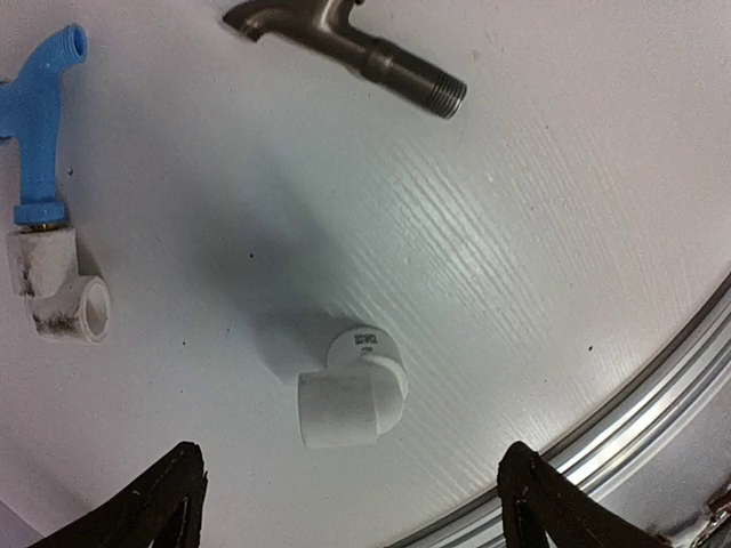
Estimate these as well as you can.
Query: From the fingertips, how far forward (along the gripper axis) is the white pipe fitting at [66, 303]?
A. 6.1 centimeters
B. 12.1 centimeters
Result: A
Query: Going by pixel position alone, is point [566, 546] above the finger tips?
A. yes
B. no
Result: B
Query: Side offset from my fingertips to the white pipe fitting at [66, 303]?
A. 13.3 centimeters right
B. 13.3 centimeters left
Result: B
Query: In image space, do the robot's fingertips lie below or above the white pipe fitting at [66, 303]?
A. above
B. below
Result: B
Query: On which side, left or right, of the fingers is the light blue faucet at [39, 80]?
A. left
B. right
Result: A
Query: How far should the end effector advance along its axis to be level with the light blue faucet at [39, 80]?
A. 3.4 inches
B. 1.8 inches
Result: A
